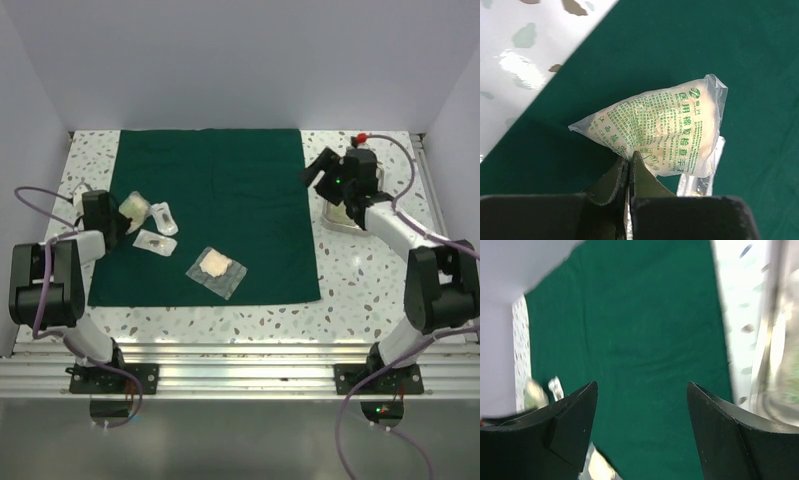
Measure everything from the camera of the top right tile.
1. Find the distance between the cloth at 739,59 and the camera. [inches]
9.1 in.
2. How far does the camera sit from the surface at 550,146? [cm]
14.0 cm.
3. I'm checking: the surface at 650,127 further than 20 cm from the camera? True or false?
False.
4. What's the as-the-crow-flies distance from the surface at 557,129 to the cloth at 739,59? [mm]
214 mm.
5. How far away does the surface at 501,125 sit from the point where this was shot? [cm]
12.6 cm.
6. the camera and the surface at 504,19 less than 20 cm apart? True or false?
True.
